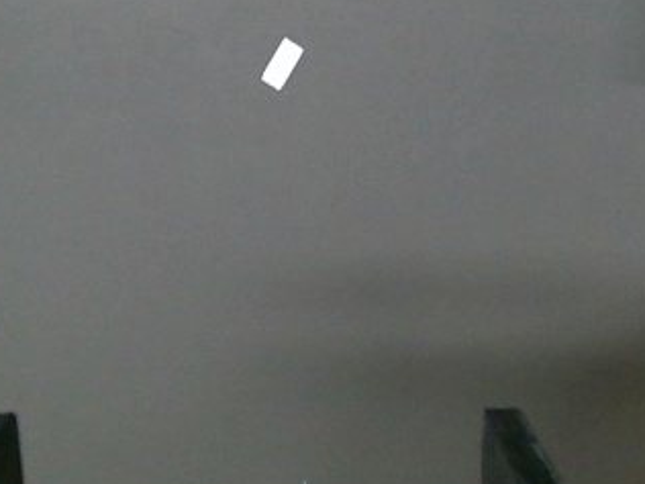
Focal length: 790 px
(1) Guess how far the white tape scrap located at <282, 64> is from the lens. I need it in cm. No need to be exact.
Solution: 60 centimeters.
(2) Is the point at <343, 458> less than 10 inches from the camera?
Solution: No.
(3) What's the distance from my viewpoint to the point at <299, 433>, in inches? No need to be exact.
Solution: 27 inches.
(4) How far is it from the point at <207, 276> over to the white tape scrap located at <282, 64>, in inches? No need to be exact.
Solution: 7 inches.
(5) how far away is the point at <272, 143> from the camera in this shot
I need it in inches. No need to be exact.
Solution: 24 inches.
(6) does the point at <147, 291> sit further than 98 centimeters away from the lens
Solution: No.
